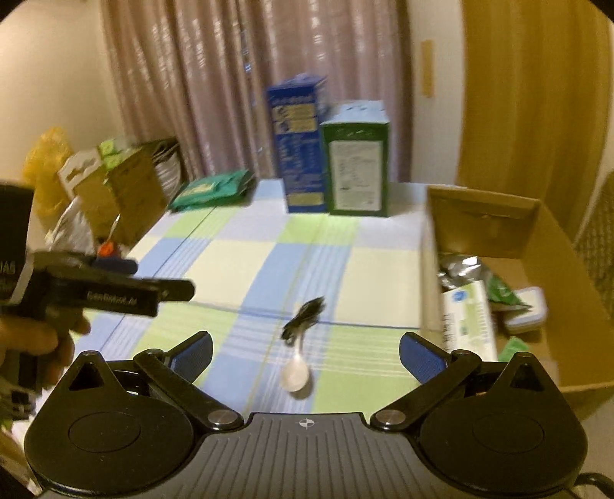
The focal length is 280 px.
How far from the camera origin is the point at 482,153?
584 millimetres

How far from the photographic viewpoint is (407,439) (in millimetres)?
50

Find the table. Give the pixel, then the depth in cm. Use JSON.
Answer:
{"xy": [224, 268], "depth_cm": 51.6}

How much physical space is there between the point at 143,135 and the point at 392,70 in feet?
5.262

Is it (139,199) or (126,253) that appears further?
(139,199)

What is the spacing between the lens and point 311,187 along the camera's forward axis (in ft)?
1.901

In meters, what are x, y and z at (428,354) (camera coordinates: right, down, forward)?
(0.045, 0.032, 0.095)

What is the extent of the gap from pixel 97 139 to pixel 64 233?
0.923 m

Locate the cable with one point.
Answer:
(305, 319)

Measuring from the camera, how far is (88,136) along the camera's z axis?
1.311 m

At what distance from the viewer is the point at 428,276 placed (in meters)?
0.338

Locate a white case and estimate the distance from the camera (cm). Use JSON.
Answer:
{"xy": [531, 314], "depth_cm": 28.7}

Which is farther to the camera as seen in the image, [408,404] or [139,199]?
[139,199]

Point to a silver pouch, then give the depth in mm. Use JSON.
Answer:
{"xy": [461, 269], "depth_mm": 382}

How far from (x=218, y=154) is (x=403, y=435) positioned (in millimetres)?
1784

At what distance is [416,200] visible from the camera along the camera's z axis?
0.621 meters

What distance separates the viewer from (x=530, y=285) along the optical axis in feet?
1.263

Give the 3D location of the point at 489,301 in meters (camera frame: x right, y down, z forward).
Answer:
(0.225, 0.043, 0.297)

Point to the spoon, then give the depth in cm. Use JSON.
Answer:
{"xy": [296, 374], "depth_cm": 33.2}

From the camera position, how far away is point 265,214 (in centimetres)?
64.2

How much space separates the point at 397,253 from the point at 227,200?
0.436 meters

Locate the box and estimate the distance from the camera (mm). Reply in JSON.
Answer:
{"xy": [487, 227], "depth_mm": 411}

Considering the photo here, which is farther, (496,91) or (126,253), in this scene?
(126,253)
